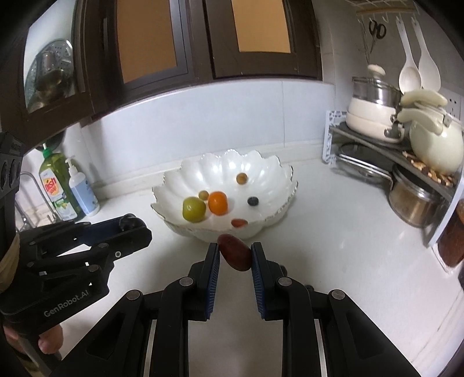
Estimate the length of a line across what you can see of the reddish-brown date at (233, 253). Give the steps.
Real size ~ 1.8 cm
Edge pixels: (226, 262), (243, 242)
Apparent size = sqrt((243 - 226)**2 + (262 - 242)**2) = 26 px
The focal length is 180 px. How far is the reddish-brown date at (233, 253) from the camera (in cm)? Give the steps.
Depth = focal length * real size / apparent size = 180 * 1.8 / 26 = 12.5 cm
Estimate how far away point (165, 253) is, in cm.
29.2
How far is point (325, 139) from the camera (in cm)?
43.9
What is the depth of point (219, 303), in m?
0.21
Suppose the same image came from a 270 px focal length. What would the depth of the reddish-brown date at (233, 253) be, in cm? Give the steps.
Depth = focal length * real size / apparent size = 270 * 1.8 / 26 = 18.7 cm
